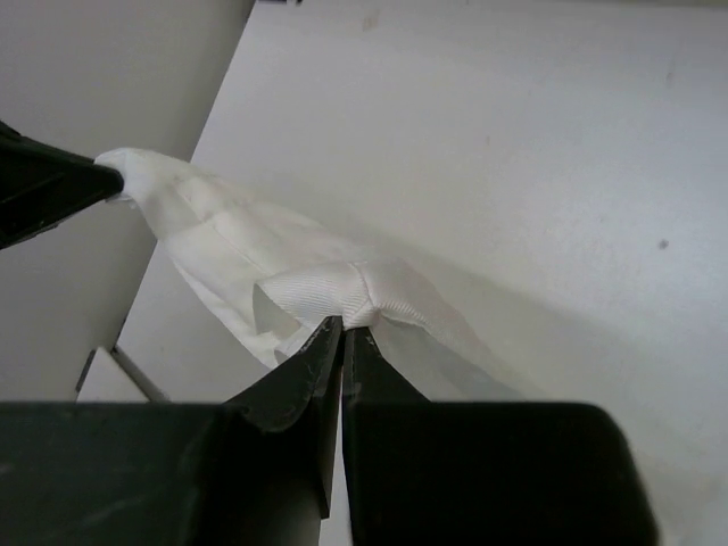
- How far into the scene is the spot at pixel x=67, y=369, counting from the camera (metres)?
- 0.841 meters.
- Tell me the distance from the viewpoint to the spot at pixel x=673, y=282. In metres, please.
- 0.387 meters.
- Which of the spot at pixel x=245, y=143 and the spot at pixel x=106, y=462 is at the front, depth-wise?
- The spot at pixel x=106, y=462.
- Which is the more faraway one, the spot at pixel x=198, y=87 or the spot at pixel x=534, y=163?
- The spot at pixel x=198, y=87.
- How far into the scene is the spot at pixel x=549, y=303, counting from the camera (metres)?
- 0.439 meters.
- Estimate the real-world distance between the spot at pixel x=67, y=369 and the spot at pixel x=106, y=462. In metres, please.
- 0.990 meters.
